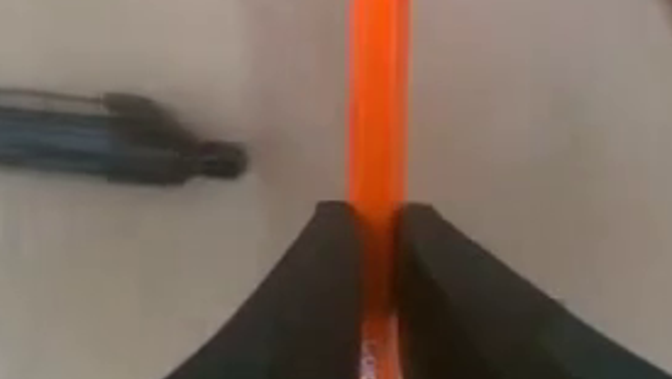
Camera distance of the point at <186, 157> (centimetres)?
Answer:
About 12.2cm.
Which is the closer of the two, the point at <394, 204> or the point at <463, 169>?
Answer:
The point at <394, 204>.
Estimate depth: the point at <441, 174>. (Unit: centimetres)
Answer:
About 13.0cm.
